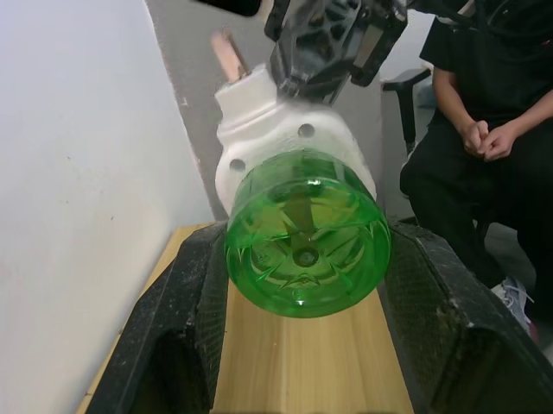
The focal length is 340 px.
[request] How wide does the green bottle at (308,246) measure?
[reply] 40 mm.
[request] Estimate the camera's range to the green bottle at (308,246).
[reply] 90 mm.
